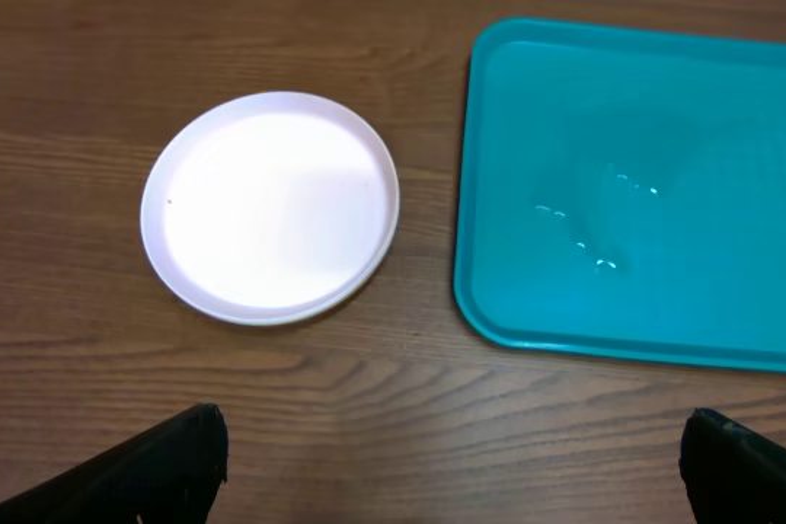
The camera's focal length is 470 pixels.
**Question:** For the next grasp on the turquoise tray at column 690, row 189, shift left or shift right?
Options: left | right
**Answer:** right

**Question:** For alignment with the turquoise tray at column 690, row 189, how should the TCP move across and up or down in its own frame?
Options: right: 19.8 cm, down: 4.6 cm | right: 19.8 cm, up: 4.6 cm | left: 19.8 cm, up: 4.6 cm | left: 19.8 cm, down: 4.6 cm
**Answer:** right: 19.8 cm, down: 4.6 cm

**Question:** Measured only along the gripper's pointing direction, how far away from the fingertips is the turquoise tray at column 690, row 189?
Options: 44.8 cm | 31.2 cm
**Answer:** 31.2 cm

